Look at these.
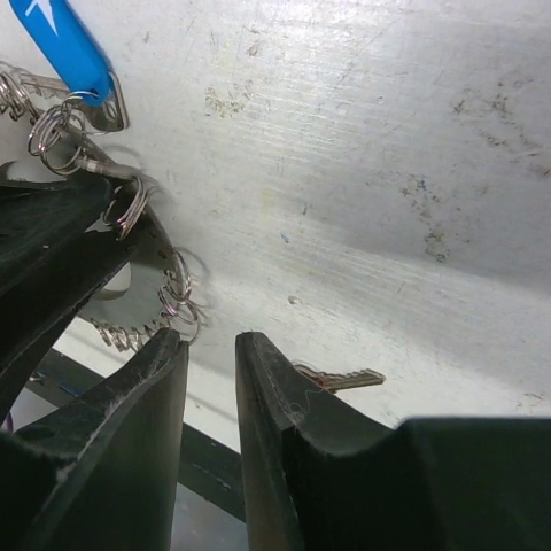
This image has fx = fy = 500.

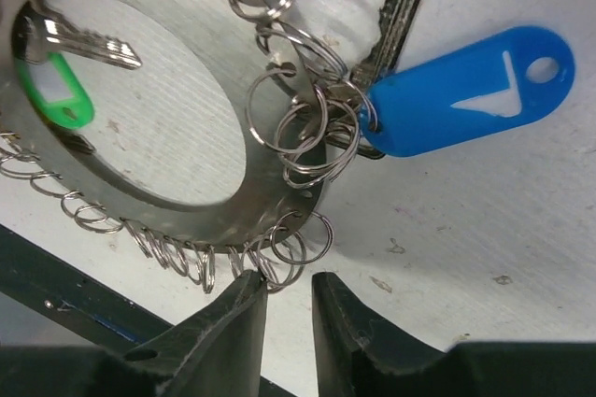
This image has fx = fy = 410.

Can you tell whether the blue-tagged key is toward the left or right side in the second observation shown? Right.
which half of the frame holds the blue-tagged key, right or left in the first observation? Left.
